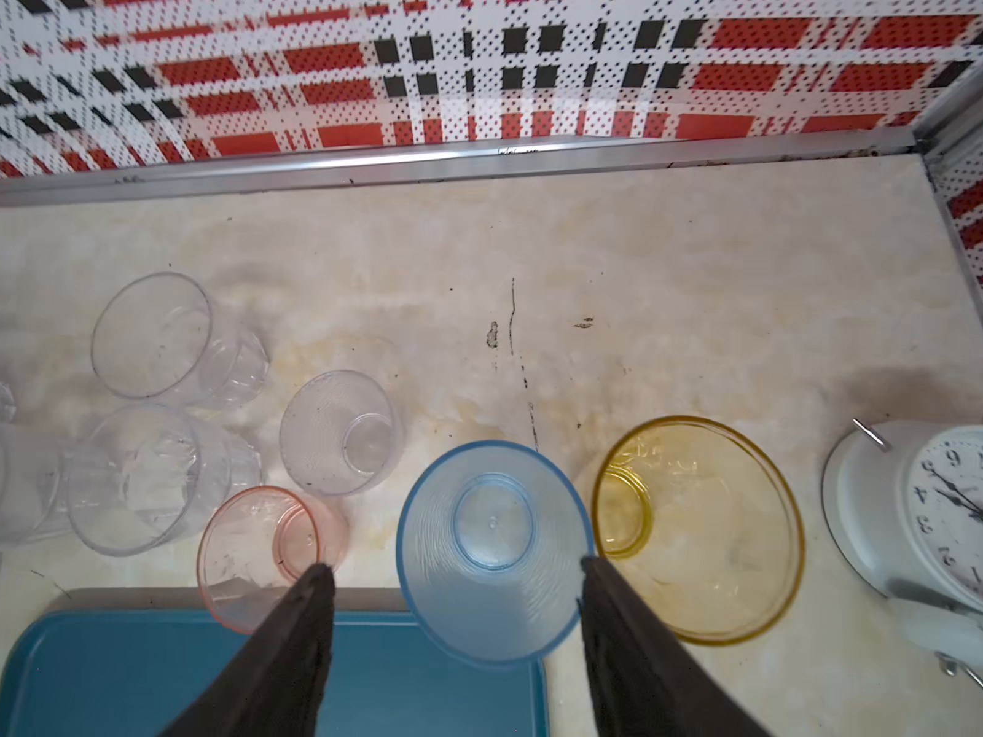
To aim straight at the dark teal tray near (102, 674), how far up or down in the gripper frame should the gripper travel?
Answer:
down 23.3 cm
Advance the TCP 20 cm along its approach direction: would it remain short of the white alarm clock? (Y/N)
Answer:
N
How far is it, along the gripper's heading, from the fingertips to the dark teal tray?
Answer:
approximately 10.8 cm
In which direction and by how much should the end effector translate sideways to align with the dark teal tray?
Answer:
left 25.4 cm
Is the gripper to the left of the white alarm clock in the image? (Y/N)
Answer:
Y
